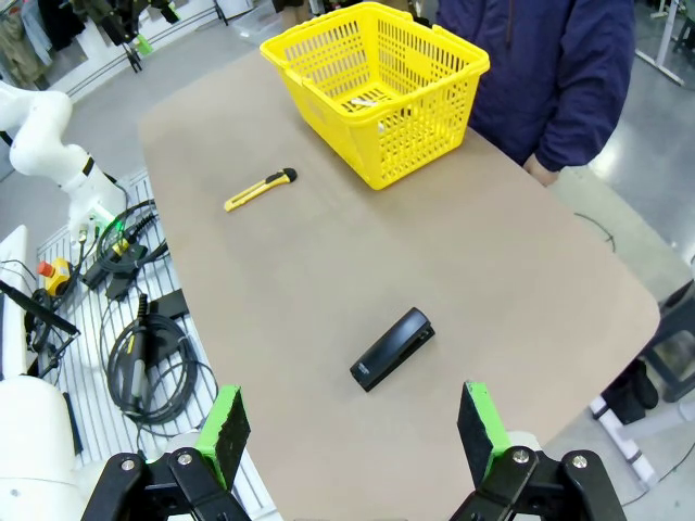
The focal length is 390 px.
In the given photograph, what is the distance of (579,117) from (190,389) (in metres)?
0.898

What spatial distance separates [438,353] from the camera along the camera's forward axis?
493 mm

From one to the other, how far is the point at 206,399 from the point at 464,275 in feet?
1.631

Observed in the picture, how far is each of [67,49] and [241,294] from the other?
4191 millimetres

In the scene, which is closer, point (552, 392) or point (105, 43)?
point (552, 392)

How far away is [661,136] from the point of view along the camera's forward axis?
5.716 ft

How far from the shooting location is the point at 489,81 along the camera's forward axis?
0.713m

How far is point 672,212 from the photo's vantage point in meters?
1.497

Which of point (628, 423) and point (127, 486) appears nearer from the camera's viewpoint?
point (127, 486)

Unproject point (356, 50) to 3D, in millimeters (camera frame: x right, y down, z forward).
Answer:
(18, -454, 731)

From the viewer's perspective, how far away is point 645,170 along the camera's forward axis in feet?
5.382

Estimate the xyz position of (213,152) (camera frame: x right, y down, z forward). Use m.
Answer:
(-0.291, -0.253, 0.793)

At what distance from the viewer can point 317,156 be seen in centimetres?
72.0

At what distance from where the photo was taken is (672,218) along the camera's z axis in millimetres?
1482

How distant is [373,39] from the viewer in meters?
0.716

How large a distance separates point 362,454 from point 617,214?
1.744 m

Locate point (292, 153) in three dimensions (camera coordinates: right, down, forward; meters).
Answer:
(-0.107, -0.225, 0.739)

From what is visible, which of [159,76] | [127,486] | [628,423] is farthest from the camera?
[159,76]

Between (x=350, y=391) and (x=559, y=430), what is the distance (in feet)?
0.899

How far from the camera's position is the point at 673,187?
1.562 metres

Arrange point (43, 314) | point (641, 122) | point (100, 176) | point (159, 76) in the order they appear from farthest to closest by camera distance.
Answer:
point (159, 76) → point (641, 122) → point (100, 176) → point (43, 314)

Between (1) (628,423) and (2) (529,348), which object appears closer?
(2) (529,348)

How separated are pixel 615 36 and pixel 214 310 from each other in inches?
32.15
